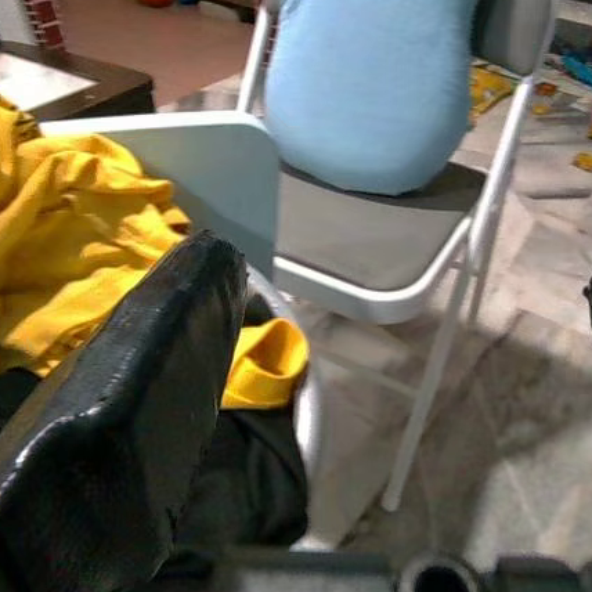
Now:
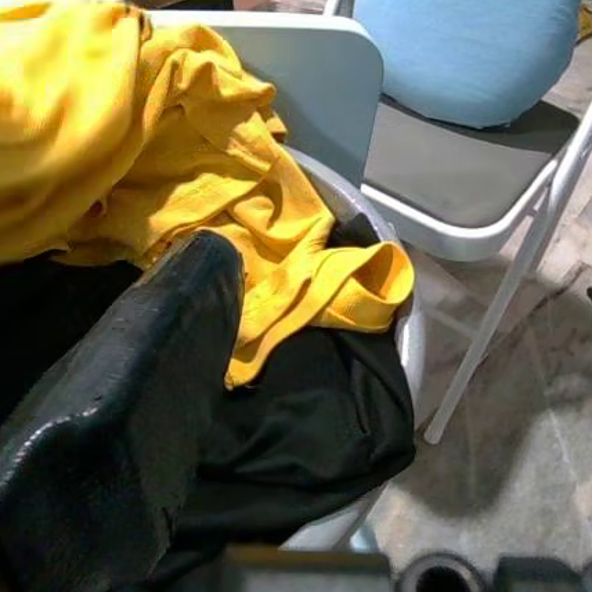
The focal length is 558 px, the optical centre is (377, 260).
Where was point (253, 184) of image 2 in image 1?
hidden
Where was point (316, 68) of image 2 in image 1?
[213, 160]
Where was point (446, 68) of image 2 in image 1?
[355, 143]
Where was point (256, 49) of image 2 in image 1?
[152, 149]
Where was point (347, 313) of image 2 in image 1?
[244, 392]
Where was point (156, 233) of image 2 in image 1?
[52, 335]
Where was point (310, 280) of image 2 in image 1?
hidden
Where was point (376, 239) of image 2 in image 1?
[271, 317]
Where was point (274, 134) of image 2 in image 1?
[173, 226]
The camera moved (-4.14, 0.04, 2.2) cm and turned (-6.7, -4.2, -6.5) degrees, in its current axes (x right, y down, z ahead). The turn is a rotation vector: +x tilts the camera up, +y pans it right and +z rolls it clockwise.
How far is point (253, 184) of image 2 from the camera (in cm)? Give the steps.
Match in image 1: hidden, so can't triangulate
Depth by eye ~ 36.6 cm
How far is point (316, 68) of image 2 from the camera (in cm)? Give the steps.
Match in image 1: (213, 160)
Lens distortion: small
Without the rotation = (213, 160) rotated by (6.7, 4.2, 6.5) degrees = (268, 77)
Disparity in x = 268 - 316 = -48 px
Pixels from centre = 268 - 377 = -109 px
Depth = (focal length * move right - pixels from centre * move ahead) / disparity = (558 * (-4.14) - (-109) * 2.2) / (-48) = (-2310.12 - (-239.8)) / (-48) = -2070.32 / (-48) = 43.1 cm
